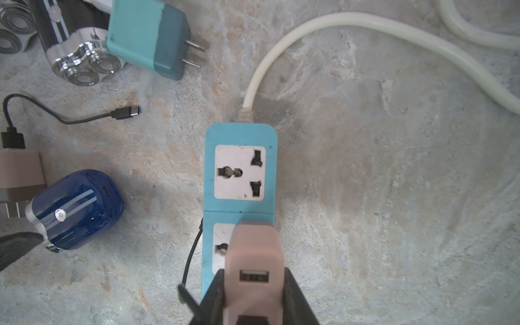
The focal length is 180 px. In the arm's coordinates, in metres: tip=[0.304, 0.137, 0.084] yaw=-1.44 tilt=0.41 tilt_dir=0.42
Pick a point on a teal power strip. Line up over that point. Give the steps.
Teal power strip: pixel (241, 145)
Going straight down, the gripper lands at: (253, 276)
Gap right in the image ≈ -0.011 m
Gap up in the image ≈ 0.065 m
Image right, in the arm's axes = (cos(yaw), sin(yaw)) = (cos(-1.44), sin(-1.44)) = (0.130, -0.991)
Image up, in the arm's axes = (-sin(yaw), cos(yaw)) = (0.991, 0.130)
Move = gap right × image right + gap up × image up = -0.011 × (0.130, -0.991) + 0.065 × (0.991, 0.130) = (0.063, 0.019) m
Target = tip + move = (0.304, 0.137) + (0.063, 0.019) = (0.367, 0.156) m
Length of the move = √(0.063² + 0.019²) = 0.066 m
Lined up already (within 0.02 m)? 0.066 ≥ 0.02, so no
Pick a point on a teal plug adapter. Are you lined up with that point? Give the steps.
Teal plug adapter: pixel (149, 27)
Going straight down, the gripper lands at: (253, 276)
Gap right in the image ≈ -0.076 m
Gap up in the image ≈ 0.140 m
Image right, in the arm's axes = (cos(yaw), sin(yaw)) = (cos(-1.44), sin(-1.44)) = (0.130, -0.991)
Image up, in the arm's axes = (-sin(yaw), cos(yaw)) = (0.991, 0.130)
Move = gap right × image right + gap up × image up = -0.076 × (0.130, -0.991) + 0.140 × (0.991, 0.130) = (0.129, 0.094) m
Target = tip + move = (0.304, 0.137) + (0.129, 0.094) = (0.433, 0.231) m
Length of the move = √(0.129² + 0.094²) = 0.160 m
Lined up (within 0.02 m)? 0.160 ≥ 0.02, so no
